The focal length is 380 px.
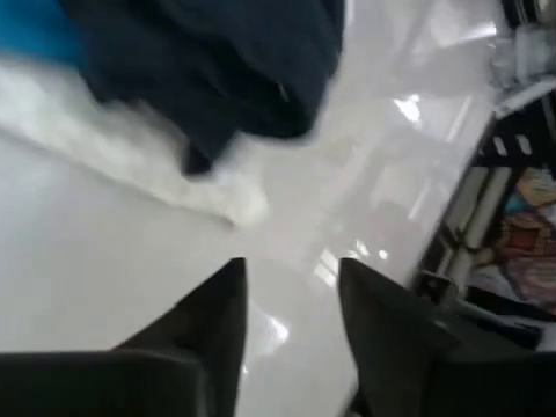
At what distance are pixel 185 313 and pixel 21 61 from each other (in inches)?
8.17

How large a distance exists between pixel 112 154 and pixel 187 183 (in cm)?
5.7

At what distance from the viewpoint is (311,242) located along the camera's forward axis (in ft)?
1.19

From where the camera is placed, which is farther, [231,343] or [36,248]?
[36,248]

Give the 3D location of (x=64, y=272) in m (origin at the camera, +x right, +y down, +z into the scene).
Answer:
(-0.133, 0.040, 0.225)

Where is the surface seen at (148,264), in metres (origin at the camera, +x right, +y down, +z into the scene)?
(-0.092, 0.040, 0.260)

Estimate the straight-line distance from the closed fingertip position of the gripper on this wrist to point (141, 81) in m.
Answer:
0.15

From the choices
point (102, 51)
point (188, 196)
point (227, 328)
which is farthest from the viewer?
point (188, 196)

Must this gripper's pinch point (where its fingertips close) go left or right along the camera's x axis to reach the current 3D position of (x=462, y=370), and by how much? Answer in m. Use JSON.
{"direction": "right", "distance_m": 0.021}

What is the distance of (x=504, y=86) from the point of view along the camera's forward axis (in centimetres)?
60.6

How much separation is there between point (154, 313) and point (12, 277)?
0.311ft

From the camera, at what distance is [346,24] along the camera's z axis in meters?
0.37

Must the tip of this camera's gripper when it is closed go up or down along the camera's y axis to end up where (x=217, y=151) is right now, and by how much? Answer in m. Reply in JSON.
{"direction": "up", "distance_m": 0.058}

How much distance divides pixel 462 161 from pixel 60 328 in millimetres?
529

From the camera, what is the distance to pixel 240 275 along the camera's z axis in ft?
0.31

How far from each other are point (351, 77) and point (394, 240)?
19.4 centimetres

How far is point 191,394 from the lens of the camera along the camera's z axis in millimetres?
53

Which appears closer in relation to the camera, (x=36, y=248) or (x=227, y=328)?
(x=227, y=328)

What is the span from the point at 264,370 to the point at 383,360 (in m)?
0.29

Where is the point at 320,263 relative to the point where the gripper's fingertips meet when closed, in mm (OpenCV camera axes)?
(37, 34, 264)

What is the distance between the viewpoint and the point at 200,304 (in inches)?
2.97

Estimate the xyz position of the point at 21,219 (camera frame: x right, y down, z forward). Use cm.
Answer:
(-14.8, 0.6, 20.7)

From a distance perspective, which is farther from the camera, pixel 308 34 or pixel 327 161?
pixel 327 161

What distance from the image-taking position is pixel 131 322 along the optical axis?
0.839ft

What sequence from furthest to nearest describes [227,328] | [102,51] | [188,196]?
[188,196] > [102,51] > [227,328]

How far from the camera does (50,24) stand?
0.20m

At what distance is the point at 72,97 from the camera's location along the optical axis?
0.22 metres
